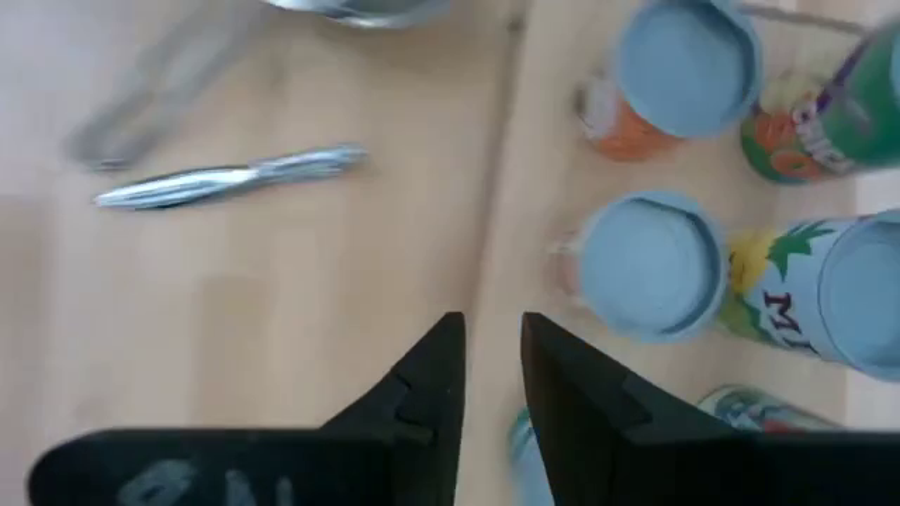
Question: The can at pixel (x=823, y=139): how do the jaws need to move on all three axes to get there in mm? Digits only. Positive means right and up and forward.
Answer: 154, 33, 108

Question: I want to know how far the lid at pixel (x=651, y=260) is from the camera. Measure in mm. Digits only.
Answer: 192

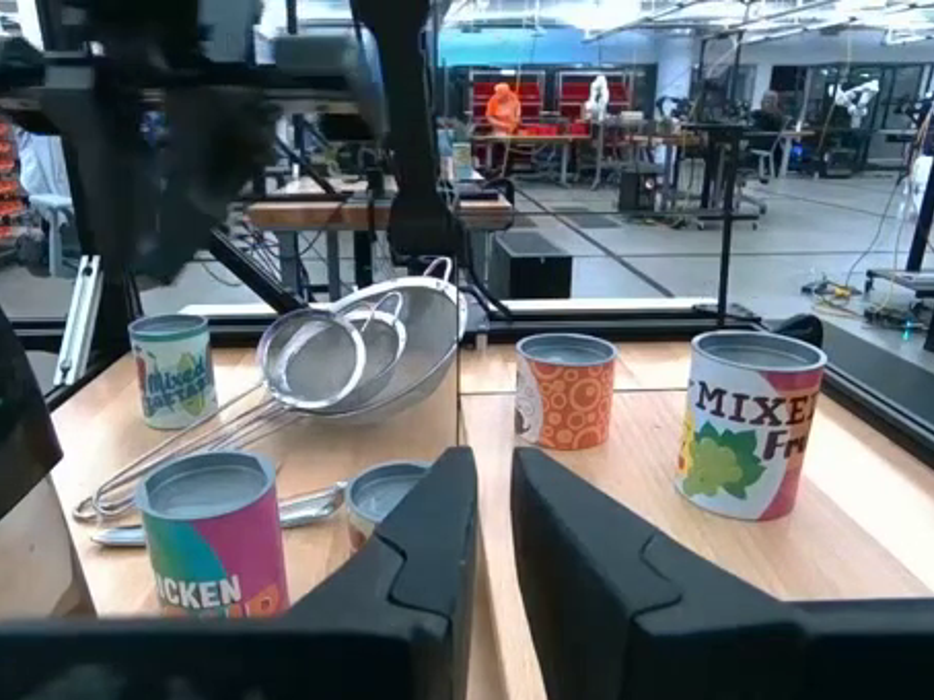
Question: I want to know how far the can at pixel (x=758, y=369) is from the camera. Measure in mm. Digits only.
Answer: 321

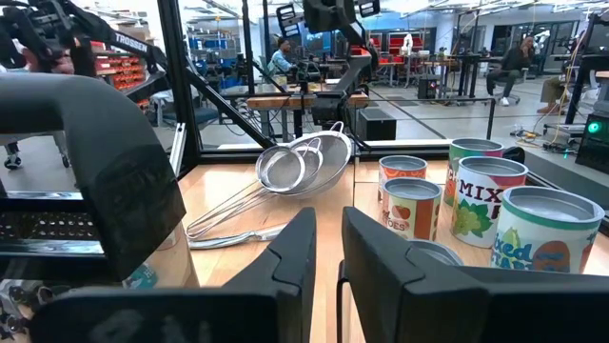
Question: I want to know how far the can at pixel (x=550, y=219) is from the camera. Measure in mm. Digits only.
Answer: 220

